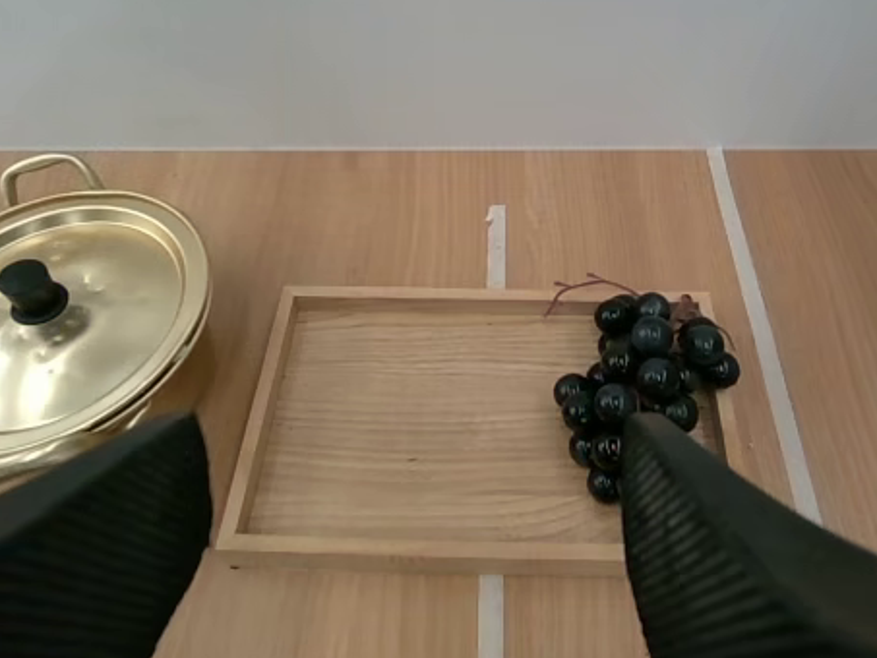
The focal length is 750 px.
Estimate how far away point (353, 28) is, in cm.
49.7
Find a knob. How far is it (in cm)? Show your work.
Position in the image: (26, 283)
Edges: (18, 262), (47, 319)
Span in the image = √((47 − 18)² + (319 − 262)²) = 64 px
Real span ≈ 3.2 cm
Distance from the camera = focal length × real span ÷ span in the image = 750 × 3.2 ÷ 64 = 37.5 cm
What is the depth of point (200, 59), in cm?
51.8
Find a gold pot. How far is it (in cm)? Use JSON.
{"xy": [31, 339], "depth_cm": 37.8}
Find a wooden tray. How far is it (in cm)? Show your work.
Position in the image: (405, 446)
Edges: (418, 569), (423, 289)
Span in the image = √((423 − 418)² + (569 − 289)²) = 280 px
Real span ≈ 16.1 cm
Distance from the camera = focal length × real span ÷ span in the image = 750 × 16.1 ÷ 280 = 43.1 cm
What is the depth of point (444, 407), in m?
0.426
